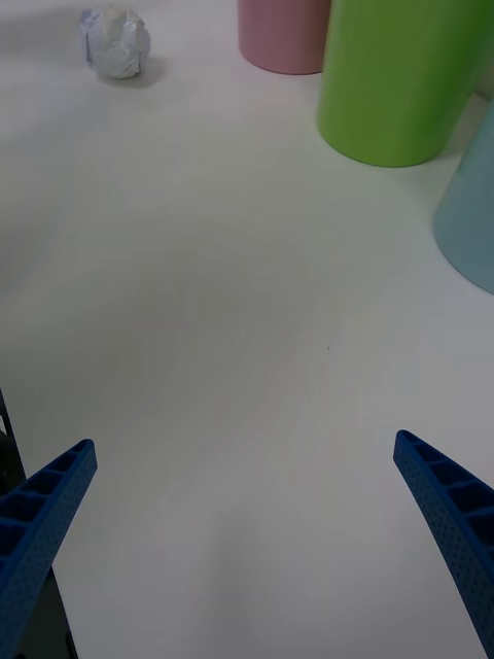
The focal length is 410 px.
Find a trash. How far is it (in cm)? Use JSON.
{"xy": [116, 42], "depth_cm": 45.5}
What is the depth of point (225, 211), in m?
0.389
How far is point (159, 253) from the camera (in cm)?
36.2
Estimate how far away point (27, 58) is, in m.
0.527
